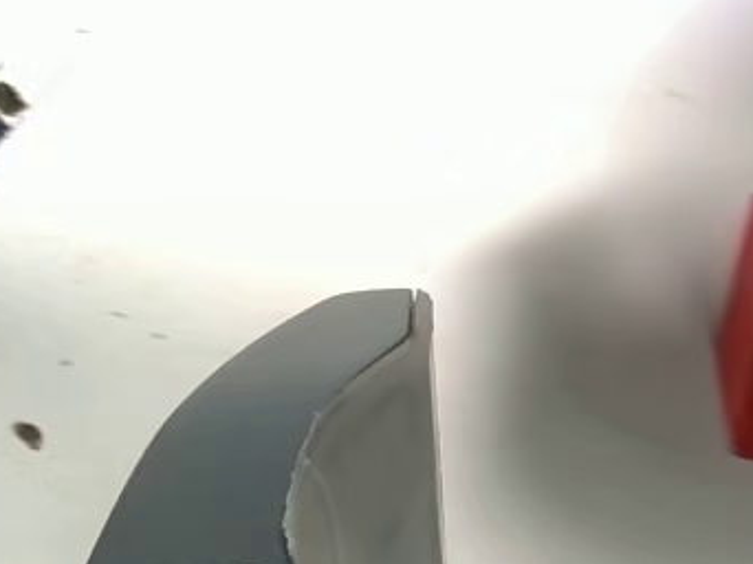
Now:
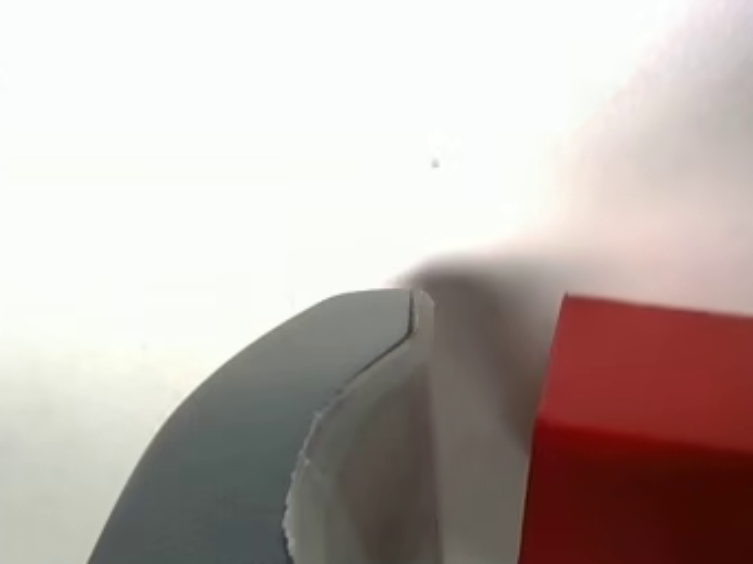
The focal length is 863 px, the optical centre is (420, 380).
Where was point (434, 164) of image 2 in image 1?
[656, 82]
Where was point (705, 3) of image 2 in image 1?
out of view
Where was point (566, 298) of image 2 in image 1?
out of view
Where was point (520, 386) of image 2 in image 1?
[703, 273]
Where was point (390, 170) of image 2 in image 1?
[617, 88]
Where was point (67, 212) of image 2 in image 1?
[321, 125]
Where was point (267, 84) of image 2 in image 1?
[521, 14]
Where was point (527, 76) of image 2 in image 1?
[745, 8]
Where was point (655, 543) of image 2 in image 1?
out of view
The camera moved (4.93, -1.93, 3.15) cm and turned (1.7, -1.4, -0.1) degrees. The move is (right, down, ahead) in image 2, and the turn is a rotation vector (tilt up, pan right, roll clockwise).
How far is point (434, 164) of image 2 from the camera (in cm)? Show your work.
In image 1: (656, 82)
Lens distortion: small
Without the rotation = (656, 82) rotated by (-1.7, 1.4, 0.1) degrees = (677, 109)
Parallax in x = 677 − 434 = 243 px
Pixels from centre = 677 − 420 = 257 px
Depth = (focal length × move right − pixels from centre × move ahead) ÷ parallax = (863 × 4.93 − 257 × 3.15) ÷ 243 = (4254.59 − 809.55) ÷ 243 = 3445.04 ÷ 243 = 14.2 cm
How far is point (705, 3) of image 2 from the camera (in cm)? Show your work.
In image 1: out of view, so can't triangulate
Estimated depth ≈ 11.9 cm
